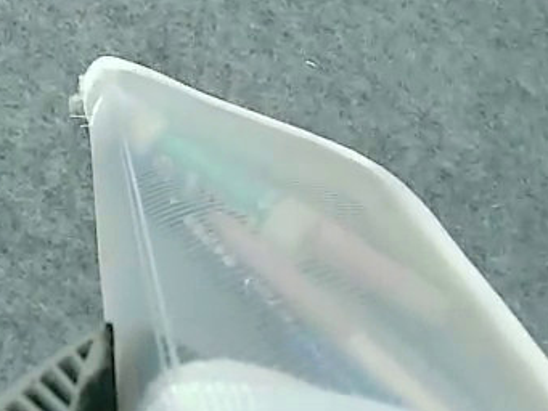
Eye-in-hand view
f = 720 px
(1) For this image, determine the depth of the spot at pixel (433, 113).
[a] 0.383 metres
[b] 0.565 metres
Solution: [a] 0.383 metres
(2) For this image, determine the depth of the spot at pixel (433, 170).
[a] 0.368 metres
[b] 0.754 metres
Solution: [a] 0.368 metres
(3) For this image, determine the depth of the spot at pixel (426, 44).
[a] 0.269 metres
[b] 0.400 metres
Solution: [b] 0.400 metres
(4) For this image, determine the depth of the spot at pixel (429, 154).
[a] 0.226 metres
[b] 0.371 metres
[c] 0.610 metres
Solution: [b] 0.371 metres
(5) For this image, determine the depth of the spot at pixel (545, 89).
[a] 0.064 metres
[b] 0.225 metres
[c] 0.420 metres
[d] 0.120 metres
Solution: [c] 0.420 metres
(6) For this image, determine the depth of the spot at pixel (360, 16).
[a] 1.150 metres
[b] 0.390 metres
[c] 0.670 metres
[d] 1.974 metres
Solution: [b] 0.390 metres
